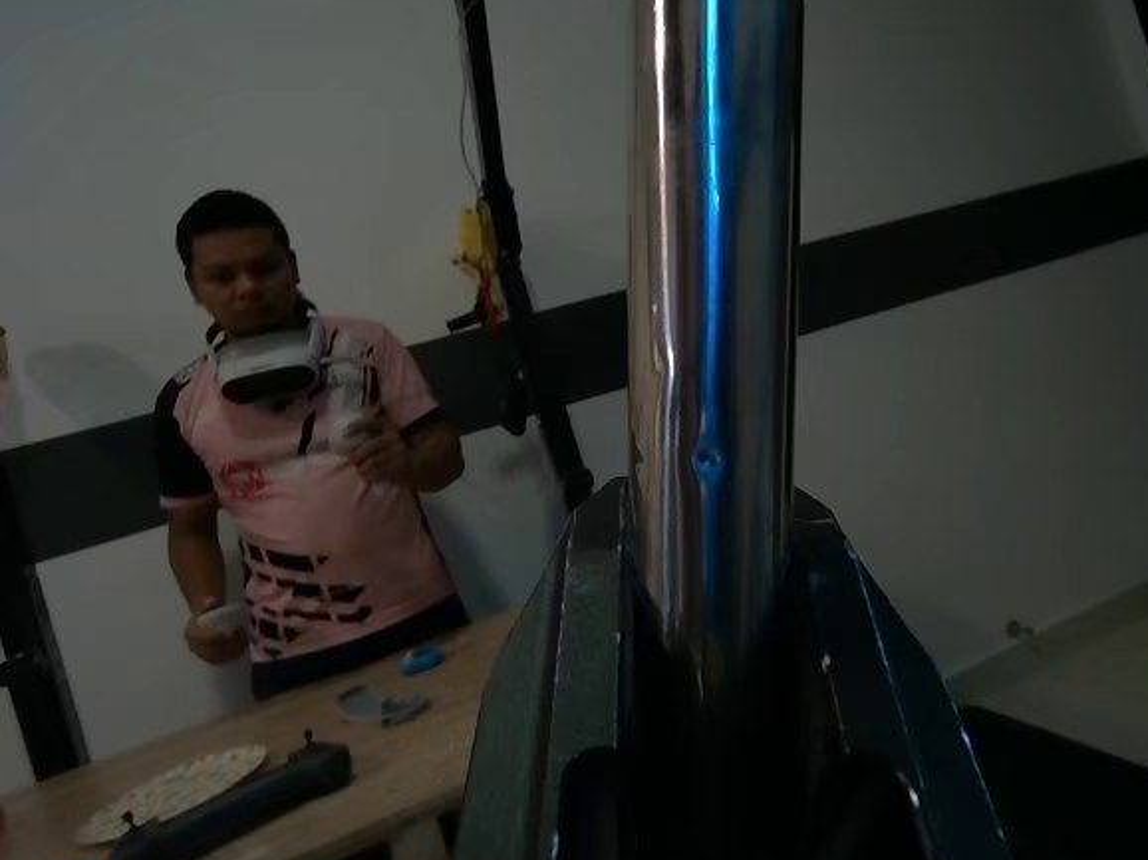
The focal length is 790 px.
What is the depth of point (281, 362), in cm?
113.3
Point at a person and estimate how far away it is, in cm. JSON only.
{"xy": [300, 503], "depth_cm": 114.1}
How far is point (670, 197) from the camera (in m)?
0.072
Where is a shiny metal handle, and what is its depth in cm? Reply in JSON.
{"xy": [712, 286], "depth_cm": 7.1}
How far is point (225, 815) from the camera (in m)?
0.661
